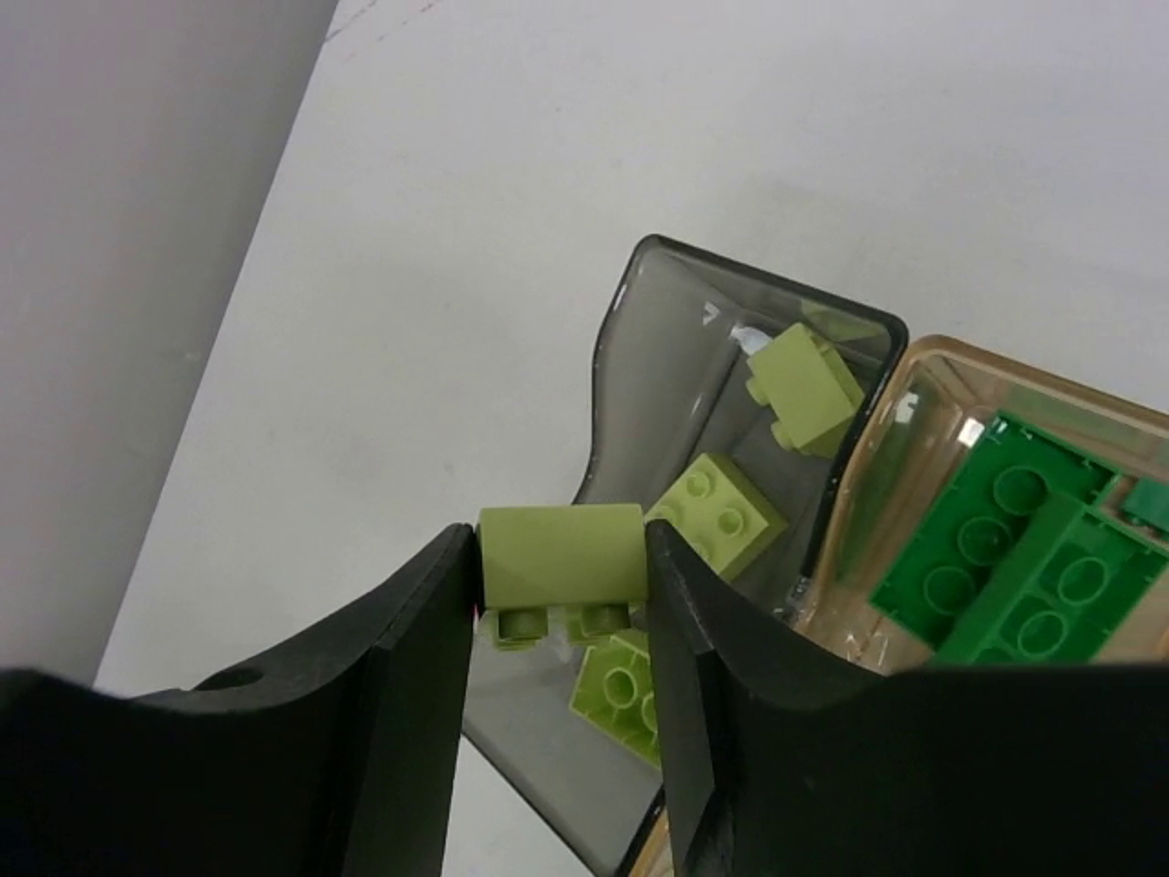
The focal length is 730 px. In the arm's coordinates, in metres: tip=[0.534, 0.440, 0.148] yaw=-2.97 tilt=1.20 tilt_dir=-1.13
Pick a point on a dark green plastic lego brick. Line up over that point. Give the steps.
Dark green plastic lego brick: pixel (1078, 570)
Going straight down, the gripper lands at: (562, 537)
Offset right in the picture ≈ 0.086 m
Offset up in the picture ≈ -0.008 m
Picture right, in the arm's axes = (cos(yaw), sin(yaw)) = (cos(-2.97), sin(-2.97)) = (-0.985, -0.171)
Picture up, in the arm's axes = (-sin(yaw), cos(yaw)) = (0.171, -0.985)
Move = offset right × picture right + offset up × picture up = 0.086 × (-0.985, -0.171) + (-0.008) × (0.171, -0.985) = (-0.086, -0.007) m
Goal = tip + move = (0.534, 0.440) + (-0.086, -0.007) = (0.448, 0.433) m
Distance to move = √((-0.086)² + (-0.007)²) = 0.086 m
Lined up already (within 0.02 m)? 0.086 ≥ 0.02, so no
